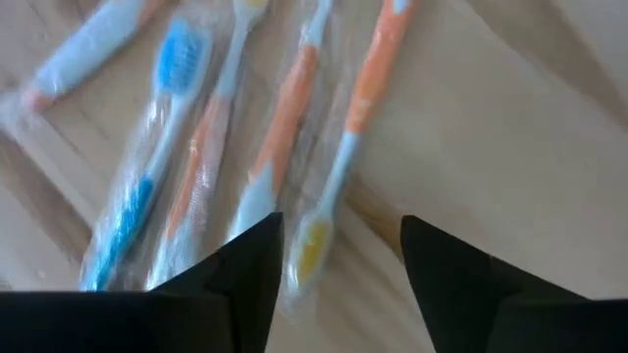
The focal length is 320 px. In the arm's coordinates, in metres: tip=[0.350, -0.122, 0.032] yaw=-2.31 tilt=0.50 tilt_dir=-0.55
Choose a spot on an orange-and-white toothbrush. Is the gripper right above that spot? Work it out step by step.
Orange-and-white toothbrush: pixel (315, 233)
Going straight down, the gripper lands at: (346, 233)
Offset right in the picture ≈ -0.012 m
Offset up in the picture ≈ 0.000 m
Picture right, in the arm's axes = (cos(yaw), sin(yaw)) = (cos(-2.31), sin(-2.31)) = (-0.674, -0.739)
Picture up, in the arm's axes = (-sin(yaw), cos(yaw)) = (0.739, -0.674)
Move = offset right × picture right + offset up × picture up = -0.012 × (-0.674, -0.739) + 0.000 × (0.739, -0.674) = (0.008, 0.009) m
Target = tip + move = (0.350, -0.122) + (0.008, 0.009) = (0.358, -0.113) m
Distance to move = √(0.008² + 0.009²) = 0.012 m
Lined up (within 0.02 m)? 0.012 < 0.02, so yes
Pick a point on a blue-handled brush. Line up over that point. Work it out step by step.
Blue-handled brush: pixel (182, 65)
Going straight down, the gripper lands at: (346, 233)
Offset right in the picture ≈ -0.066 m
Offset up in the picture ≈ 0.068 m
Picture right, in the arm's axes = (cos(yaw), sin(yaw)) = (cos(-2.31), sin(-2.31)) = (-0.674, -0.739)
Picture up, in the arm's axes = (-sin(yaw), cos(yaw)) = (0.739, -0.674)
Move = offset right × picture right + offset up × picture up = -0.066 × (-0.674, -0.739) + 0.068 × (0.739, -0.674) = (0.095, 0.003) m
Target = tip + move = (0.350, -0.122) + (0.095, 0.003) = (0.445, -0.119) m
Distance to move = √(0.095² + 0.003²) = 0.095 m
Lined up already (within 0.02 m)? 0.095 ≥ 0.02, so no
